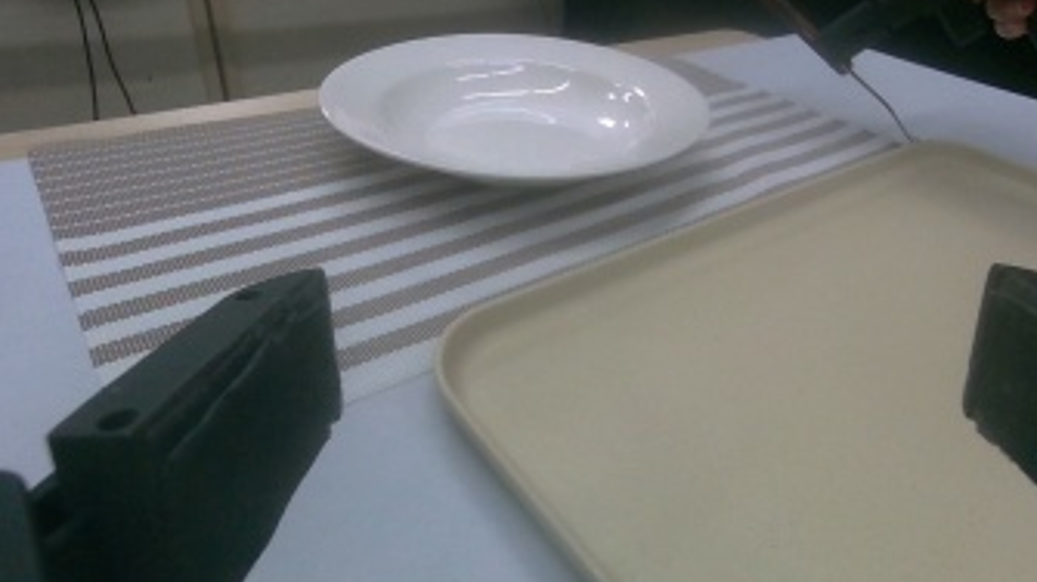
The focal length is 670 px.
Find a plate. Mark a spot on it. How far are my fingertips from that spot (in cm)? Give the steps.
Where the fingertips would meet: pixel (639, 295), depth ≈ 11.4 cm
Plate: pixel (515, 103), depth ≈ 43.3 cm
Forward = object depth − fingertip depth = 43.3 − 11.4 = 31.9 cm
Right of the fingertips ≈ -5.3 cm
Down from the fingertips ≈ -10.2 cm
Straight-line distance = √(forward² + right² + down²) = √(31.9² + (-5.3)² + (-10.2)²) = 33.9 cm
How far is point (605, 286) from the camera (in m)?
0.279
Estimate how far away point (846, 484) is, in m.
0.206
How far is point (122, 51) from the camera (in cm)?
125.0
